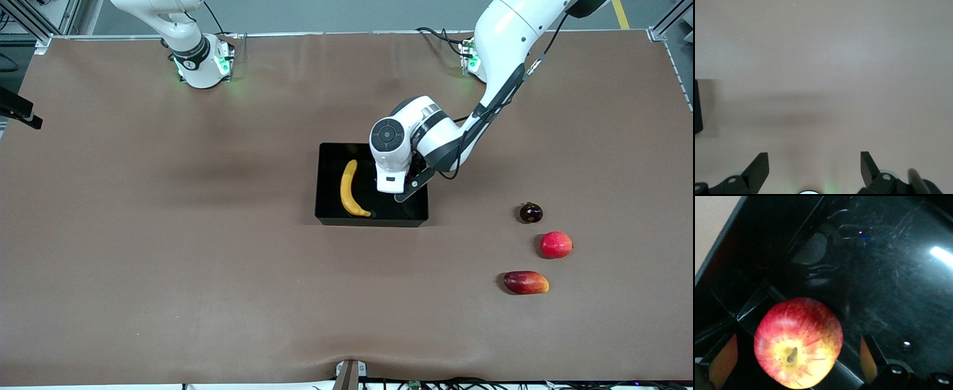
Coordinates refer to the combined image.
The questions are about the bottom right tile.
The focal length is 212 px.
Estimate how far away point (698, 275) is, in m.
0.126
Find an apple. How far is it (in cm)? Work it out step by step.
Pixel: (798, 342)
Opposite edges: (773, 379), (823, 304)
Size in the image = sqrt((823 - 773)^2 + (379 - 304)^2) = 90 px
Real size: about 7.1 cm
Depth = focal length * real size / size in the image = 212 * 7.1 / 90 = 16.7 cm
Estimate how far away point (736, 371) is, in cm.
19.6
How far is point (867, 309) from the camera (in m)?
0.204
